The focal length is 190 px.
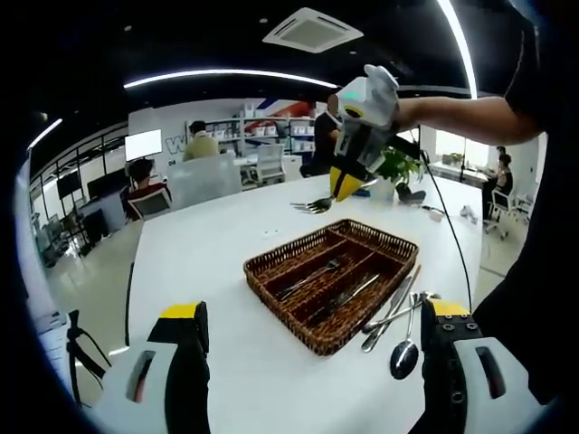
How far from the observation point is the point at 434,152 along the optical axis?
4143mm

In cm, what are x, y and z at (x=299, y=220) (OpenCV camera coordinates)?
(-2.9, -0.8, 71.3)

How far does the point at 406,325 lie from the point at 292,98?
18.863 ft

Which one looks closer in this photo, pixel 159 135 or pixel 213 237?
pixel 213 237

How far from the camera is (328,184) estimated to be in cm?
120.3

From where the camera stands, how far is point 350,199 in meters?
0.926

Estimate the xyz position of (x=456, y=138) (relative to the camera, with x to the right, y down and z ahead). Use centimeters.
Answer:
(389.5, -218.6, 351.7)

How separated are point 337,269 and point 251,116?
17.114 feet

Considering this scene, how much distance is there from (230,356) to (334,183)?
32.8 cm

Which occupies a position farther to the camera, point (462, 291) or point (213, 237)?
point (213, 237)

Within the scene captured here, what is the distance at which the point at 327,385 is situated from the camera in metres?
0.200

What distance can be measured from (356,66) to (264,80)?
2335 mm

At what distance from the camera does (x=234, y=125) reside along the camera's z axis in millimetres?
4283

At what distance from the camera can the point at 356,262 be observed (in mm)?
454

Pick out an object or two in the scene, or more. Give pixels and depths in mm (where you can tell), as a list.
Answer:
- fork (312, 206)
- tray (271, 267): 441 mm
- table (217, 244): 560 mm

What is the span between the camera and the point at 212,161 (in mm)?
1040

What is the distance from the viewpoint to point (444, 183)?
135.0 cm

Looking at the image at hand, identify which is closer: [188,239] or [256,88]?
[188,239]
